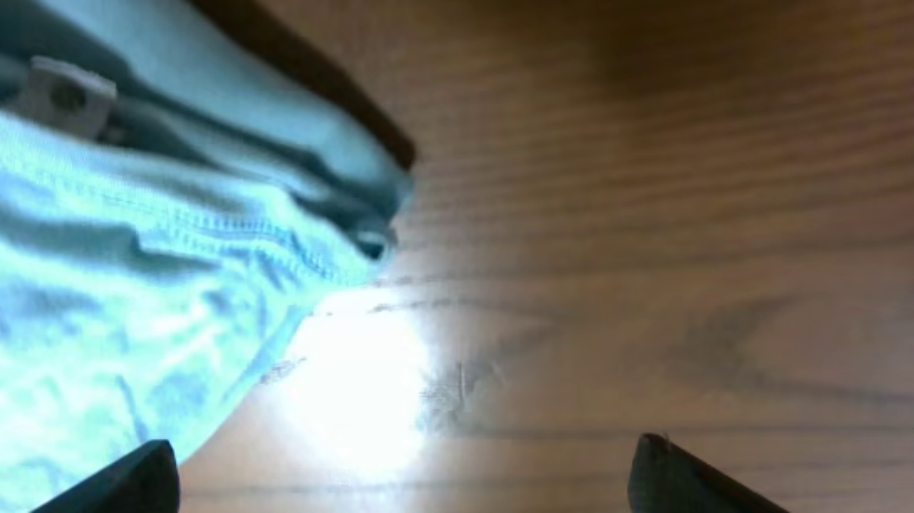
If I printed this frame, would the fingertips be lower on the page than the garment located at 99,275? Yes.
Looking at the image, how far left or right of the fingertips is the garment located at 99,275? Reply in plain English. Estimate: 9.2 centimeters left.
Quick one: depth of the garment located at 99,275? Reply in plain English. Looks like 16.6 centimeters.
